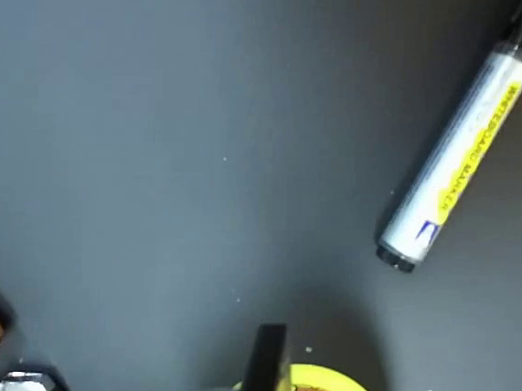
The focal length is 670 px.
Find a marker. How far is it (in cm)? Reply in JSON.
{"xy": [483, 111], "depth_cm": 25.2}
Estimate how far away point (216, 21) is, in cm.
26.1
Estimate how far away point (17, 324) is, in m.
0.282
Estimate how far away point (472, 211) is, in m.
0.276
